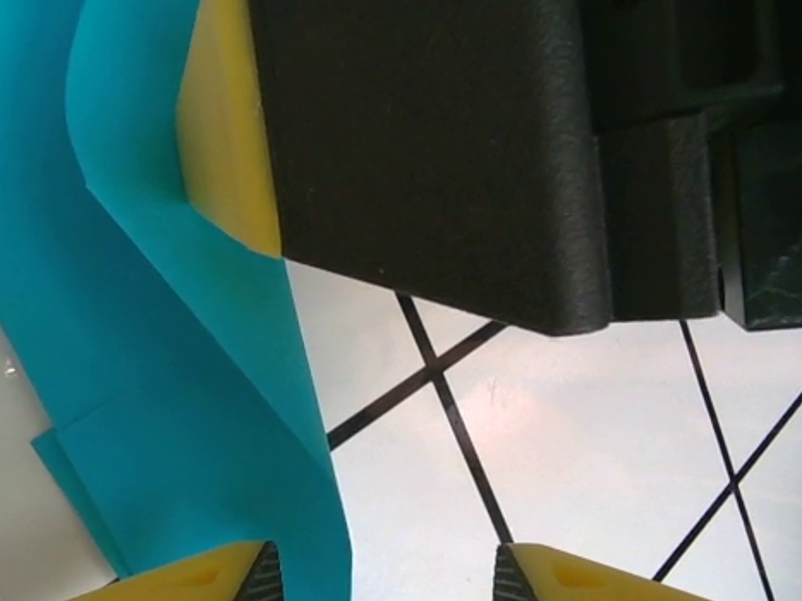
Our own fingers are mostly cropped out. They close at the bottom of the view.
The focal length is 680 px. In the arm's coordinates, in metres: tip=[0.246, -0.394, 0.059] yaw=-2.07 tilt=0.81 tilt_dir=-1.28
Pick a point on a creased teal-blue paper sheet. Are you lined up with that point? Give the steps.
Creased teal-blue paper sheet: at (21, 38)
Spot straight below the gripper: (239, 517)
Offset right in the image ≈ -0.042 m
Offset up in the image ≈ 0.084 m
Image right, in the arm's axes = (cos(yaw), sin(yaw)) = (cos(-2.07), sin(-2.07)) = (-0.479, -0.878)
Image up, in the arm's axes = (-sin(yaw), cos(yaw)) = (0.878, -0.479)
Move = offset right · image right + offset up · image up = -0.042 · (-0.479, -0.878) + 0.084 · (0.878, -0.479) = (0.094, -0.003) m
New position = tip + move = (0.246, -0.394) + (0.094, -0.003) = (0.340, -0.397) m
Distance to move = √(0.094² + (-0.003)²) = 0.094 m
Lined up (within 0.02 m)? 0.094 ≥ 0.02, so no
